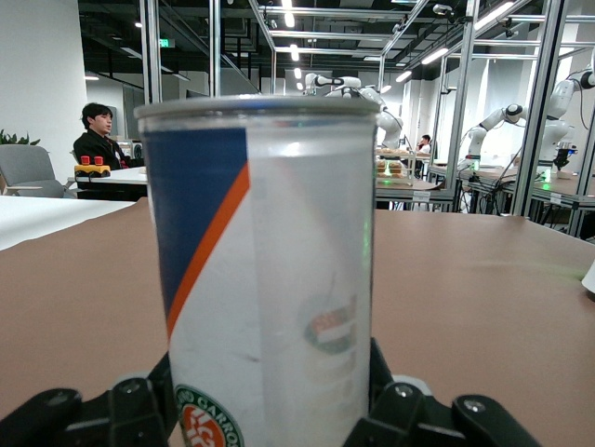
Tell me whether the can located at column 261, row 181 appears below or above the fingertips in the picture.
In the picture, the can located at column 261, row 181 is above the fingertips.

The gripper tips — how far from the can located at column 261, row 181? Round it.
The gap is 0.11 metres.

